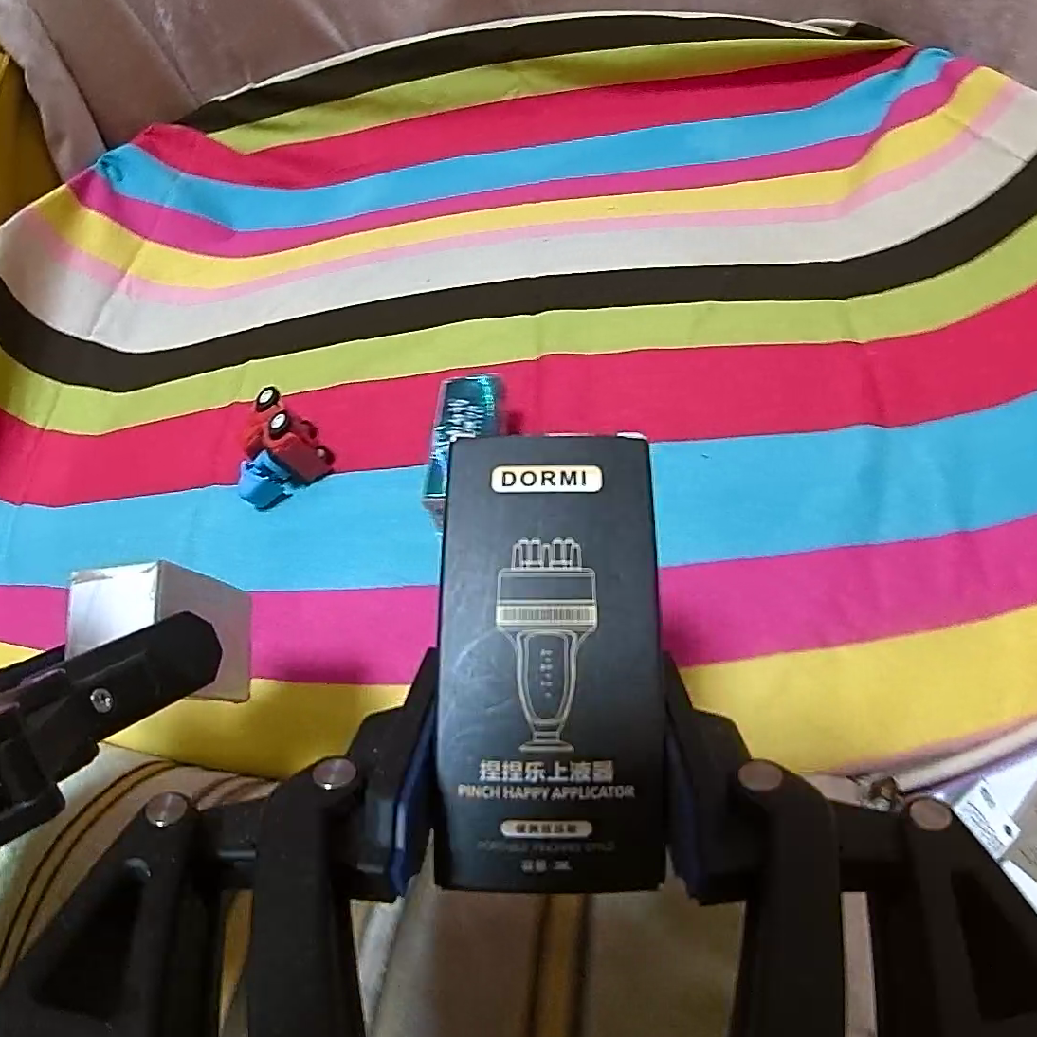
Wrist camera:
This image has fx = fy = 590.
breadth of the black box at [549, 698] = 0.036 m
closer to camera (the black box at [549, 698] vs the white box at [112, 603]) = The black box
